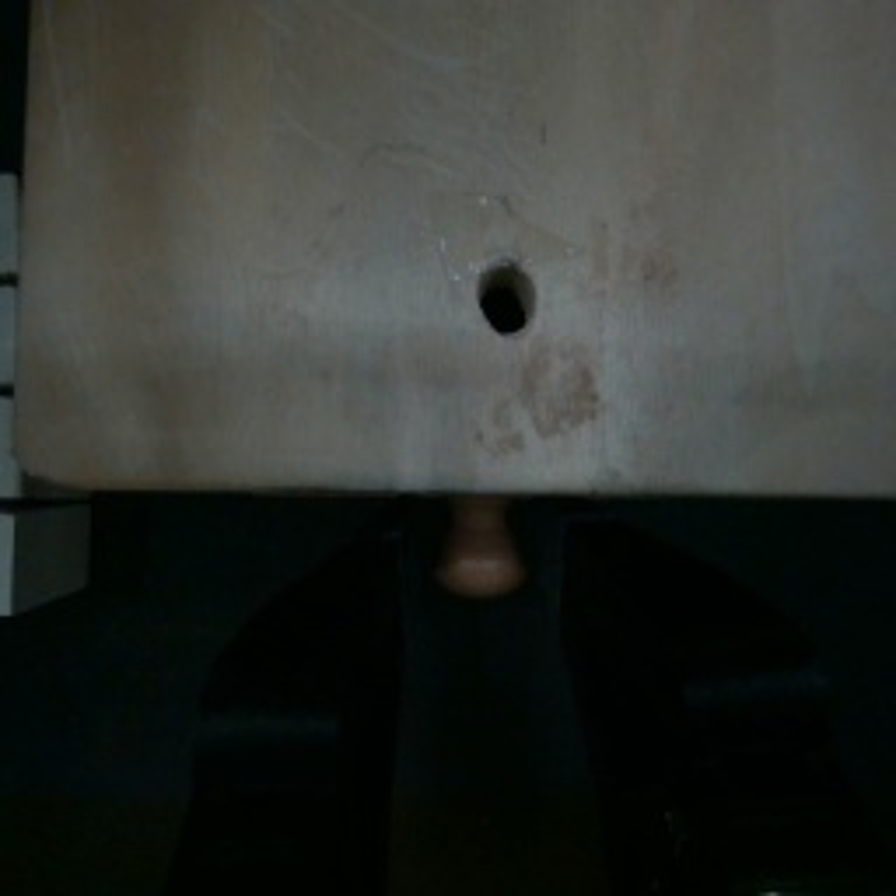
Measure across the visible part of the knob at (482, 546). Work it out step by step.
True size ~ 1.7 cm
Edge pixels: (446, 546), (516, 546)
Apparent size = 516 - 446 = 70 px
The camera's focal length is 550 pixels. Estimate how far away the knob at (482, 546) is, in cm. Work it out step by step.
Depth = focal length * true size / apparent size = 550 * 1.7 / 70 = 13.4 cm
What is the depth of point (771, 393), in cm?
8.7
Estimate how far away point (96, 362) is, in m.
0.08
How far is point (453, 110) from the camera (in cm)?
8.6
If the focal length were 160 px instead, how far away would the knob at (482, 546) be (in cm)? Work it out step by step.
Depth = focal length * true size / apparent size = 160 * 1.7 / 70 = 3.9 cm
